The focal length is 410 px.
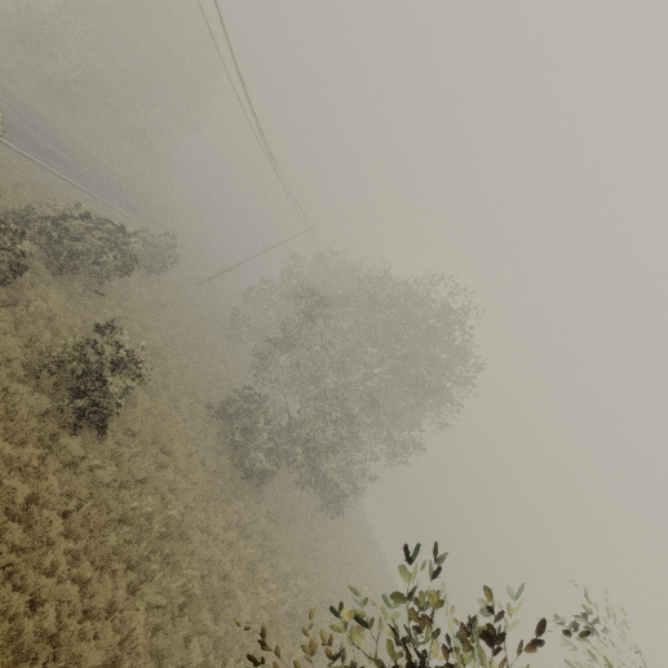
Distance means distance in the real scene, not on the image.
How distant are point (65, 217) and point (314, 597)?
63.0 feet

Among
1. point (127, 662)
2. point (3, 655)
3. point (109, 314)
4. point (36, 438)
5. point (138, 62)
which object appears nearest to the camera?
point (3, 655)

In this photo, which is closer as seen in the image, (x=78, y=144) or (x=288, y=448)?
(x=288, y=448)

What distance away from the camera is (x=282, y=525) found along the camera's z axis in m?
21.9

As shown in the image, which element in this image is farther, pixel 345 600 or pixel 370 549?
pixel 370 549

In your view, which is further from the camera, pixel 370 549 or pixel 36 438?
pixel 370 549

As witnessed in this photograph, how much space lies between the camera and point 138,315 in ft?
72.1

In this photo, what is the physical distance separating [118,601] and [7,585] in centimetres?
294

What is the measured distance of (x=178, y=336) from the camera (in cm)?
2487

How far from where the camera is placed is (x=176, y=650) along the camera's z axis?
10637mm

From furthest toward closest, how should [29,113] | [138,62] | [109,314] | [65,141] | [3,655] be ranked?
[138,62], [65,141], [29,113], [109,314], [3,655]

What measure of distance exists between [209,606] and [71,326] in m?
10.7

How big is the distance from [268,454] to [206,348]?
11.5 meters

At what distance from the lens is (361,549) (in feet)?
104

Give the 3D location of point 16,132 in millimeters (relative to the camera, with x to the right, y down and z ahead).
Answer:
(-16651, -10594, 22578)

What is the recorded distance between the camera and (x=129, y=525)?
1249 centimetres

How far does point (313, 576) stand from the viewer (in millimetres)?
21161
